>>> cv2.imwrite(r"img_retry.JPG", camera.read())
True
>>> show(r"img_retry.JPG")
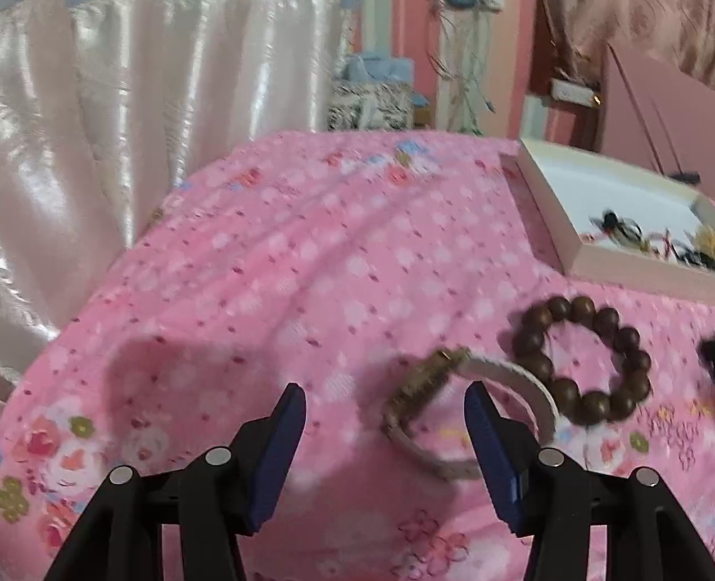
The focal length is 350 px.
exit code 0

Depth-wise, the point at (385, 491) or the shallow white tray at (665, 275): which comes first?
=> point at (385, 491)
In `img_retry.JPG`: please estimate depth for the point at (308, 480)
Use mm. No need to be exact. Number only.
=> 132
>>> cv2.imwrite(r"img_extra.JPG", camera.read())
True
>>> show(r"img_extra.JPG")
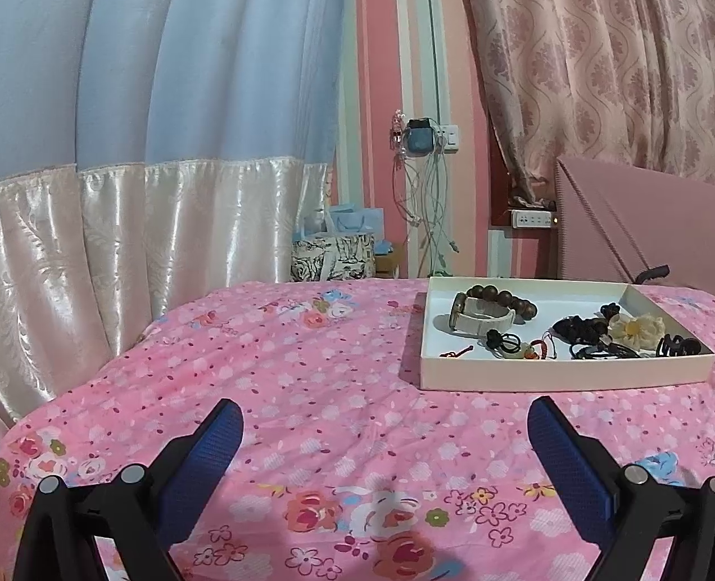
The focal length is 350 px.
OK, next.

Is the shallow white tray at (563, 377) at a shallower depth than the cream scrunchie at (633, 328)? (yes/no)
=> yes
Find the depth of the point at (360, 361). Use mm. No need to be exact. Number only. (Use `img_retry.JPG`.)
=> 177
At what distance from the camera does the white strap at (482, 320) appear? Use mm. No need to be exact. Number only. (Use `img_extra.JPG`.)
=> 367
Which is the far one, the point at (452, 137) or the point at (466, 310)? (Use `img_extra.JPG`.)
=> point at (452, 137)
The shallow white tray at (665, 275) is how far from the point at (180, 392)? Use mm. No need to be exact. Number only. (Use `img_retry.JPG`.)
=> 350
